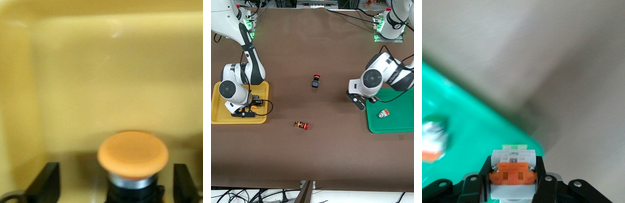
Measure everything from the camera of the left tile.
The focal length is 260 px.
Which is the more faraway one, the orange-yellow cap at (133, 155) or the spot at pixel (104, 135)?
=> the spot at pixel (104, 135)
Estimate depth: the spot at pixel (140, 156). [cm]
=> 14.4cm
Looking at this photo, what's the depth of the spot at pixel (39, 50)? [cm]
=> 15.8cm
Quick check: how far is the orange-yellow cap at (133, 155) from the tray floor at (121, 73)? [cm]
=> 4.8cm
please estimate depth for the tray floor at (121, 73)
[cm]
=> 15.7cm
